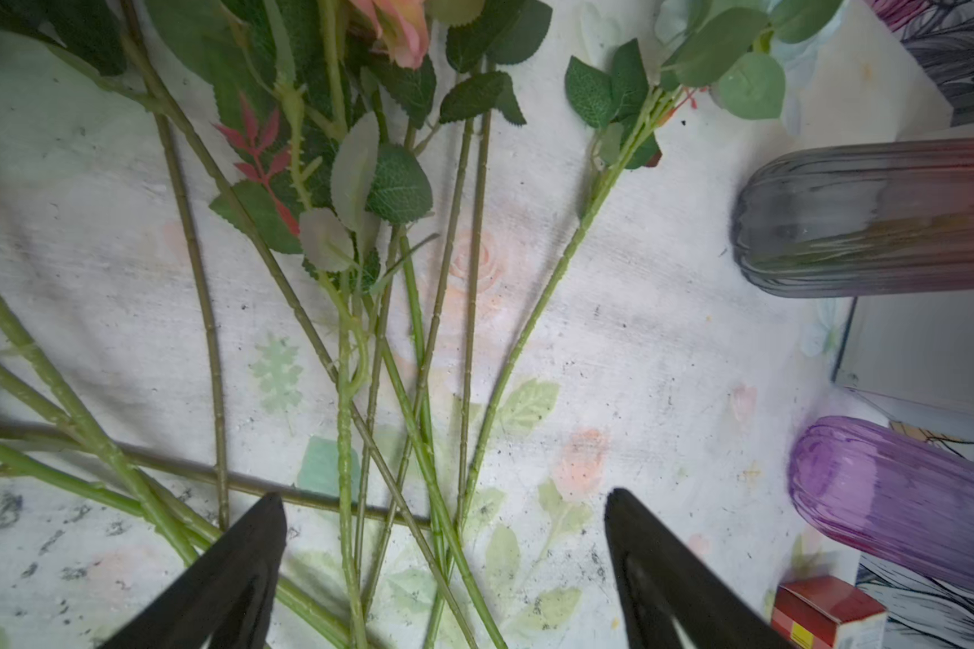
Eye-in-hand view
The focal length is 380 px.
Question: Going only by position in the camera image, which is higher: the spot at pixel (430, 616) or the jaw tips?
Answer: The jaw tips

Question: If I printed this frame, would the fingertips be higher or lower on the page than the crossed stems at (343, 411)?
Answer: Lower

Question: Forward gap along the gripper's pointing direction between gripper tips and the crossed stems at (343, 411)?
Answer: Approximately 65 millimetres

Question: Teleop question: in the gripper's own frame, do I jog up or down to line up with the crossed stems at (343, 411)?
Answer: Down

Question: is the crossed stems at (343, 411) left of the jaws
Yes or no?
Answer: Yes

